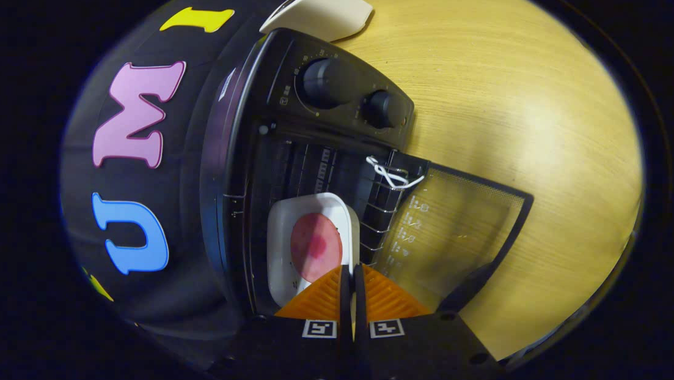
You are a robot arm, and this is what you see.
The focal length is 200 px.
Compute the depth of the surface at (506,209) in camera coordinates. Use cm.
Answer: approximately 14.7 centimeters
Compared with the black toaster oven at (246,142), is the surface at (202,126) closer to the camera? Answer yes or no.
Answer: no
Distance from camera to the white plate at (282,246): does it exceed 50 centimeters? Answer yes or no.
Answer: no
